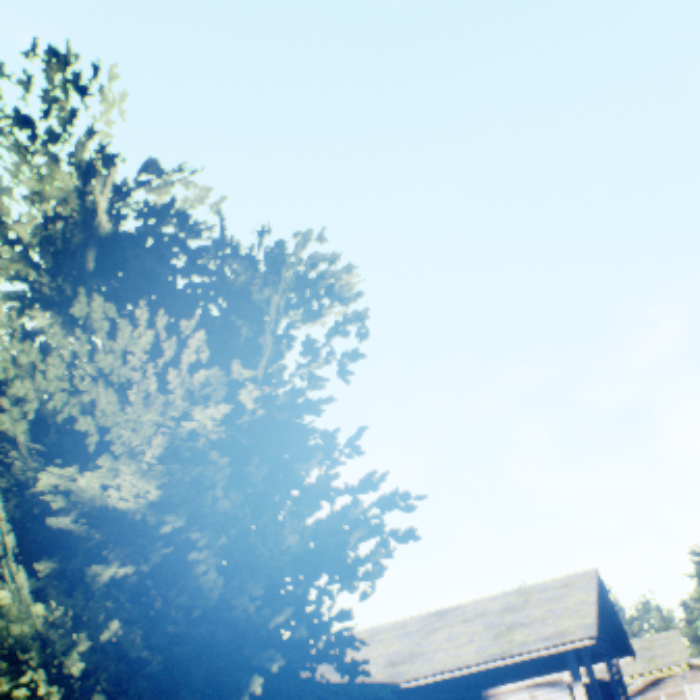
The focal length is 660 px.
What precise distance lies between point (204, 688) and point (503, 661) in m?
11.2

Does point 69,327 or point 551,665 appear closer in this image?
point 69,327

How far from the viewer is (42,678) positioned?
127 inches

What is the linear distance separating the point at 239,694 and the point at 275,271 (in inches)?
107

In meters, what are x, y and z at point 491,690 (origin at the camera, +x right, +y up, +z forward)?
(6.74, -16.36, 29.51)

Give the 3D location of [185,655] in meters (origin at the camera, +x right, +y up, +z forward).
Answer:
(-0.84, -1.60, 3.39)

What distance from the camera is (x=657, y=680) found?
4743 centimetres

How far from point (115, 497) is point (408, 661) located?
13.1m

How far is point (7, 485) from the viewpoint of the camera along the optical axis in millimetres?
4041

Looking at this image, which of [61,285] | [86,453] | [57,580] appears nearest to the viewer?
[57,580]

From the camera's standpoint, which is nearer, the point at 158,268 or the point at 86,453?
the point at 86,453

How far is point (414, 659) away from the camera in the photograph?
14.8 m

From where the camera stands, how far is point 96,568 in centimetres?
347

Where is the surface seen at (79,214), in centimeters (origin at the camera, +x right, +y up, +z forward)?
(-196, 94, 531)

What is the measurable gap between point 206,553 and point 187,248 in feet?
8.94

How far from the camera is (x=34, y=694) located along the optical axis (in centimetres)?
284

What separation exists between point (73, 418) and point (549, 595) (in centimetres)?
1510

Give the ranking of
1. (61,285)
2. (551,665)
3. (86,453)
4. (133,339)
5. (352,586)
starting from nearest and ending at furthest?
(352,586) < (133,339) < (86,453) < (61,285) < (551,665)

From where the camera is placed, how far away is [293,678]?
3.78 metres

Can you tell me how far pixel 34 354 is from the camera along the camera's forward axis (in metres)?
3.20

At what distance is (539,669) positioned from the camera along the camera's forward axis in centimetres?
1851

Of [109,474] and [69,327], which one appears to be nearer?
[109,474]

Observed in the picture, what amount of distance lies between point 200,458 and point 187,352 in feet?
2.54
